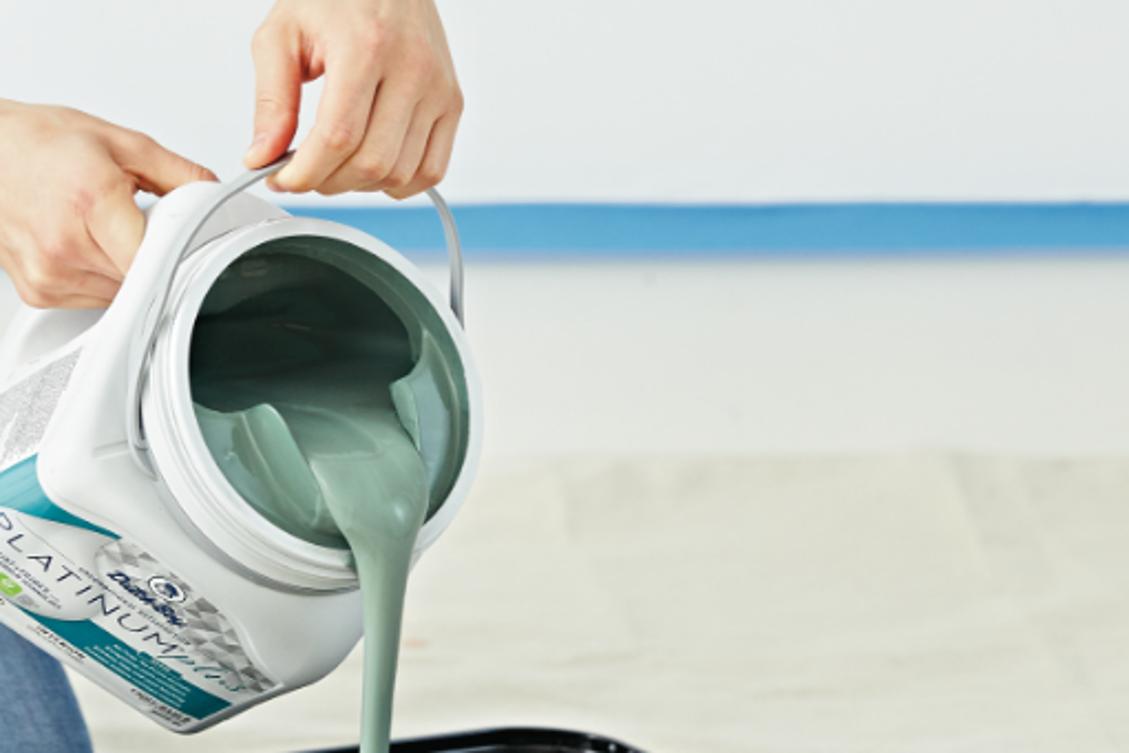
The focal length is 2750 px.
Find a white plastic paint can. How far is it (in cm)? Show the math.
Location: (151, 475)
Endpoints: (32, 637), (438, 202)
Apparent size = sqrt((438 - 32)^2 + (637 - 202)^2) = 595 px
Actual size: about 23.1 cm
Distance = focal length * actual size / apparent size = 2750 * 23.1 / 595 = 106.8 cm
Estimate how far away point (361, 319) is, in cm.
113.6
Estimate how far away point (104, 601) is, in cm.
108.4
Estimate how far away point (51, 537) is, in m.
1.058
